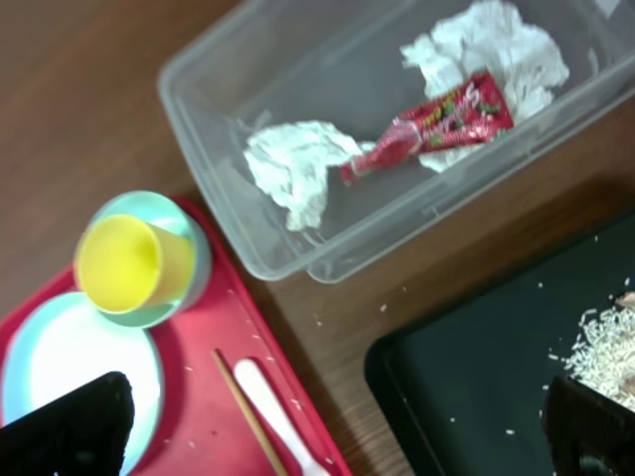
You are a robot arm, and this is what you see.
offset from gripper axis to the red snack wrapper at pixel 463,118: Right: 0.093 m and up: 0.018 m.
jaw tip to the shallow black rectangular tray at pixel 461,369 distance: 0.264 m.
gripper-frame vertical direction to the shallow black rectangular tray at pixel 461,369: Down.
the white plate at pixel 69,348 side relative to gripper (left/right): Left.
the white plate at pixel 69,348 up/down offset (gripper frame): Down: 0.208 m.
